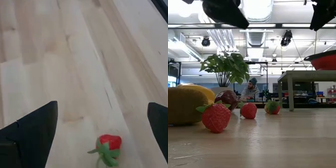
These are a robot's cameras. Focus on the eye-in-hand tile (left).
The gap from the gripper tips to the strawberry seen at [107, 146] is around 11 centimetres.
